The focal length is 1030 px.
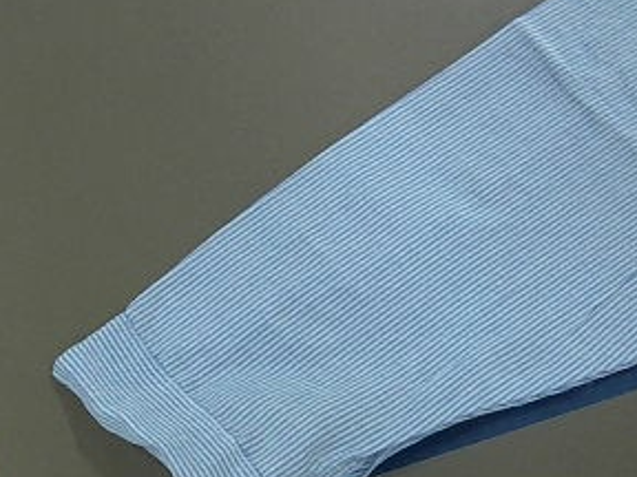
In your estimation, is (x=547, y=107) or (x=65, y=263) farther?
(x=547, y=107)

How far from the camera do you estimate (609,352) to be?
18.41 inches

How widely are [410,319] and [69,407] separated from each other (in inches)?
6.18

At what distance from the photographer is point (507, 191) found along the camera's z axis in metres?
0.495

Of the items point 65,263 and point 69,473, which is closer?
point 69,473

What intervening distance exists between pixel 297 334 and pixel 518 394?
0.327 feet

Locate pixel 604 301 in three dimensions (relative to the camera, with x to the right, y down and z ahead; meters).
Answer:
(0.129, 0.029, 0.479)

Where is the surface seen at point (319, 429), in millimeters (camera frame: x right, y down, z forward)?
(1, 80, 428)

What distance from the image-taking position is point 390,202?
485 millimetres

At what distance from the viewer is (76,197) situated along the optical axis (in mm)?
476

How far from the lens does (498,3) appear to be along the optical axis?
0.537 meters

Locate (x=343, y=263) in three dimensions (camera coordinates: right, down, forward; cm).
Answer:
(1.1, 1.2, 47.2)

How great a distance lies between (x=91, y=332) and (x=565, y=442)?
0.214 m

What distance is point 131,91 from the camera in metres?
0.499

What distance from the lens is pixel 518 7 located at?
538mm

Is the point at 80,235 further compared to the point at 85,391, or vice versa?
the point at 80,235

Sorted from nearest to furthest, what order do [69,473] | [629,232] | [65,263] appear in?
[69,473]
[65,263]
[629,232]

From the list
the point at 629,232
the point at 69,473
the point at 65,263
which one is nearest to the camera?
the point at 69,473

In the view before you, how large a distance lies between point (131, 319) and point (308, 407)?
0.089m

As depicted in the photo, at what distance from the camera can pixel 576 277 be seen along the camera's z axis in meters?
0.483

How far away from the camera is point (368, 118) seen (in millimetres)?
506

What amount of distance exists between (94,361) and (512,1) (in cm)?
27.7

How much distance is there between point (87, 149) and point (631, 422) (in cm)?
27.7
